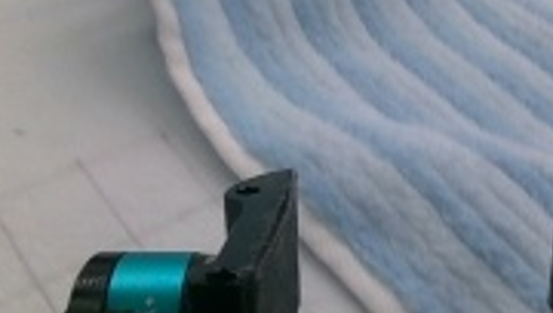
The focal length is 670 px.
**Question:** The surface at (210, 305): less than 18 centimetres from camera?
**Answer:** Yes

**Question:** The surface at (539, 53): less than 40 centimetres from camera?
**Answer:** Yes

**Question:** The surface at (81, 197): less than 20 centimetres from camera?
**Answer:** Yes

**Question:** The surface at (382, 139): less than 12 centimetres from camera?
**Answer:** No

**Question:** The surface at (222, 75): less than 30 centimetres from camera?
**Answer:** Yes

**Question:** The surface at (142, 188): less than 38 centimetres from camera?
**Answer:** Yes

